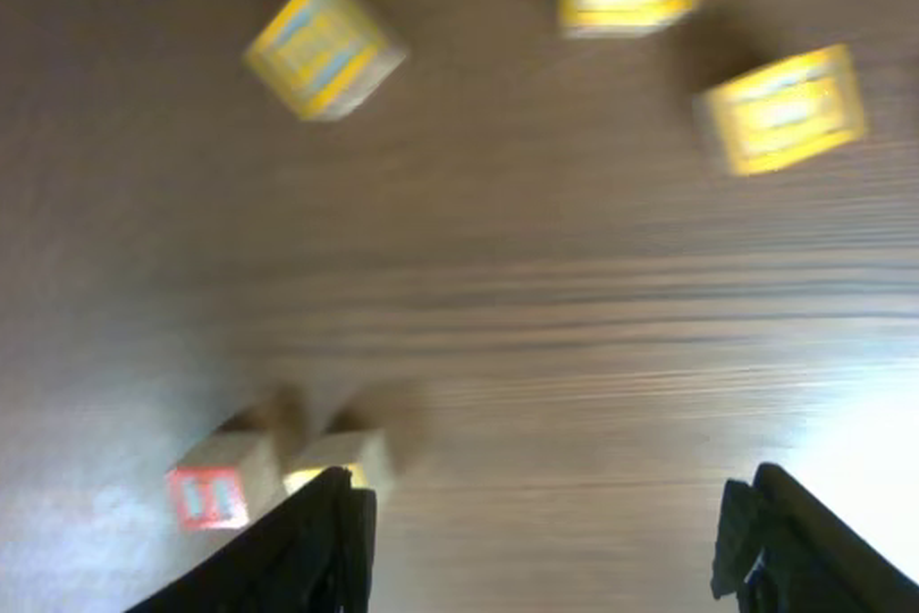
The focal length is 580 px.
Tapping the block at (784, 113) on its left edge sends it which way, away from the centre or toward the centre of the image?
Away from the centre

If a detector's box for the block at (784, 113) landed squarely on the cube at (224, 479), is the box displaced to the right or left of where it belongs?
Left

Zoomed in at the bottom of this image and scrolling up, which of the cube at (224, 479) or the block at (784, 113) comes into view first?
The cube

